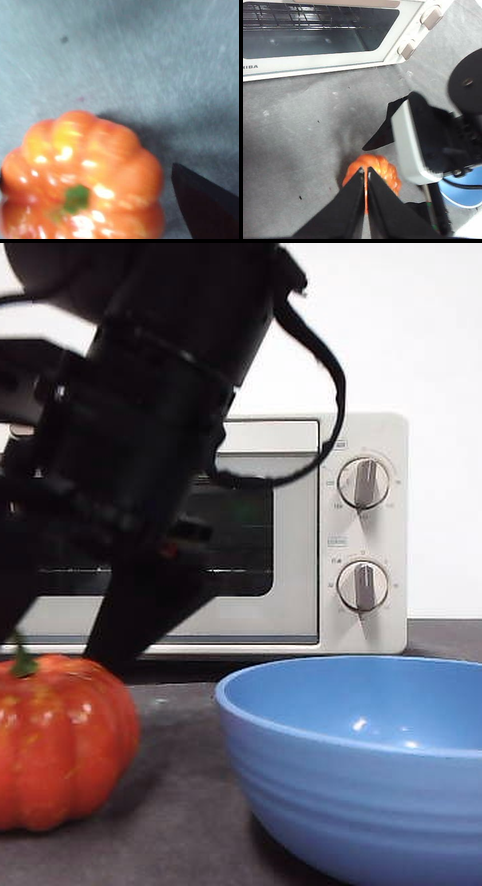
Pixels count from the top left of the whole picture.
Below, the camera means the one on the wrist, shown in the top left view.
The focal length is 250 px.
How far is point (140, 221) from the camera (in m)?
0.10
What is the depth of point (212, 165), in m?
0.16
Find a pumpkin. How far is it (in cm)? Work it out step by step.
Pixel: (81, 151)
Edge pixels: (2, 178), (162, 178)
Span in pixels = 162 - 2 = 160 px
Physical span ≈ 7.3 cm
Distance = focal length · physical span / span in pixels = 250 · 7.3 / 160 = 11.4 cm
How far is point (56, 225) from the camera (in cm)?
10.7
